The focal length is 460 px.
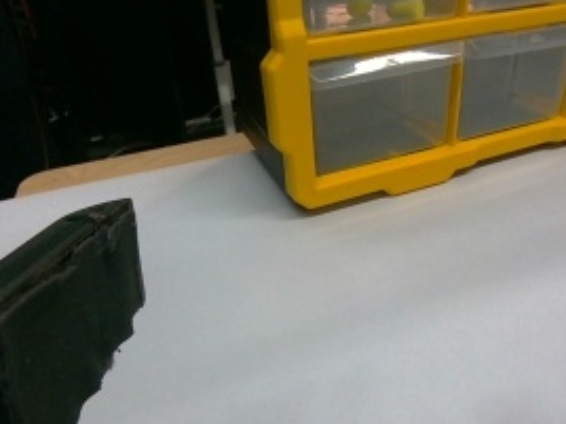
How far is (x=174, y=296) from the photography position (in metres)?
0.272

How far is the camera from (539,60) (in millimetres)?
342

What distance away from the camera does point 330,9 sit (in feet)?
0.884

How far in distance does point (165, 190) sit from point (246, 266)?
0.423ft

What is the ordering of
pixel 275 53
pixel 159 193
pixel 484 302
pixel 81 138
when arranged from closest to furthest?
pixel 484 302, pixel 275 53, pixel 159 193, pixel 81 138

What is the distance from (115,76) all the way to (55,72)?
0.238 m

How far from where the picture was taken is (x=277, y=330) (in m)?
0.241

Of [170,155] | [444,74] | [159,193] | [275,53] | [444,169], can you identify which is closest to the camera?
[275,53]

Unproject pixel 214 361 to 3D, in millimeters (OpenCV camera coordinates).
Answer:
(-33, 73, 228)

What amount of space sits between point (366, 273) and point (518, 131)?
0.201 m

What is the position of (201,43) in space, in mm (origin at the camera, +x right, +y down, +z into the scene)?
(-312, -658, 1802)

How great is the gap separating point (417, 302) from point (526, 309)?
5.7 centimetres

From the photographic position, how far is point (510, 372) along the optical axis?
0.202 metres

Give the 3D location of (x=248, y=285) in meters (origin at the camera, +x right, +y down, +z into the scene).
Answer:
(-0.020, 0.043, 0.273)

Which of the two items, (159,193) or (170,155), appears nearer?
(159,193)

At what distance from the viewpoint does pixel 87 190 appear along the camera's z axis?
1.295 ft

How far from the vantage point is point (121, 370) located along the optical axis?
230mm

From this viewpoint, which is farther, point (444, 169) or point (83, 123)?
point (83, 123)

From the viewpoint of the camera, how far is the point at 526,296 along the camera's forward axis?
241 millimetres

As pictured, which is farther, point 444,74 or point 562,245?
point 444,74

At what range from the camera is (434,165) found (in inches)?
13.38

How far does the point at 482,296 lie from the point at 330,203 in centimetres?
13.3
